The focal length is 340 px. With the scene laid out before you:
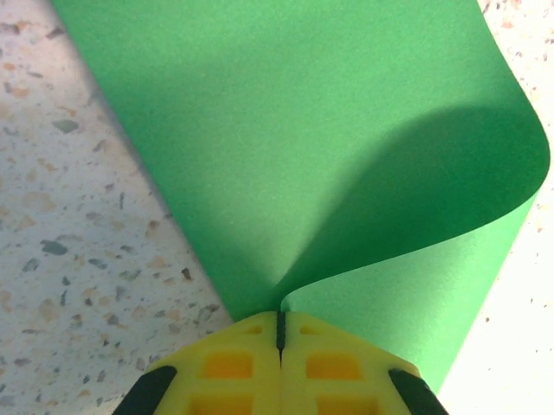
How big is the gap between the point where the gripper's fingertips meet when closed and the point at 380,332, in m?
0.031

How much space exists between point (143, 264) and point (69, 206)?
0.021m

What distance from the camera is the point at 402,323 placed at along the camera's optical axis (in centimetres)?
10.3

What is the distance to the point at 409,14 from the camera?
87 mm

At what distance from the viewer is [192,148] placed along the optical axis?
77mm

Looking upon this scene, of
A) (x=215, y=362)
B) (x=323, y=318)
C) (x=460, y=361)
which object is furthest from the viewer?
(x=460, y=361)

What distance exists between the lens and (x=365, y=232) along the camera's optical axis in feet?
0.312

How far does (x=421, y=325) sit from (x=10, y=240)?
113 millimetres

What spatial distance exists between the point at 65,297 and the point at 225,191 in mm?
44

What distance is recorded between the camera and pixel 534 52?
10.4 centimetres

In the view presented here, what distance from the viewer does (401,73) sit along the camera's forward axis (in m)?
0.089

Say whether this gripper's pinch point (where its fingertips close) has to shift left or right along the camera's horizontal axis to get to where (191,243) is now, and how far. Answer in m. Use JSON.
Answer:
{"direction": "left", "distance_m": 0.022}

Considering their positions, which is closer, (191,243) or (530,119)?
(191,243)

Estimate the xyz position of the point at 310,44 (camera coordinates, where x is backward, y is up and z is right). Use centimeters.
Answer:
(-8.0, 3.9, 0.8)

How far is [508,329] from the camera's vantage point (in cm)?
12.7

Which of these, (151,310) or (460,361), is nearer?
(151,310)

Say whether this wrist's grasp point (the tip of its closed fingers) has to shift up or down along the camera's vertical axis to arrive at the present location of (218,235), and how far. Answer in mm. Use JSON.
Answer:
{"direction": "up", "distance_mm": 27}

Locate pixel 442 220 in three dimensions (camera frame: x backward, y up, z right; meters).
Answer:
(-0.102, -0.004, 0.050)

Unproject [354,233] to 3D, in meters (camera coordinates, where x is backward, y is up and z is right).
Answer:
(-0.094, -0.007, 0.022)

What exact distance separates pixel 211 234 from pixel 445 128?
7.2cm

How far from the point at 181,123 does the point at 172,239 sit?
0.028m

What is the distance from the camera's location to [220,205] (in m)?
0.082

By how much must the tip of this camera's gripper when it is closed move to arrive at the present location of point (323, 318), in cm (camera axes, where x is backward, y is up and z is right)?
(-0.1, 0.3, 1.2)

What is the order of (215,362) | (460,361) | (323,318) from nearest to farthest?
(215,362)
(323,318)
(460,361)

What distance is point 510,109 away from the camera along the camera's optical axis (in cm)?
10.2
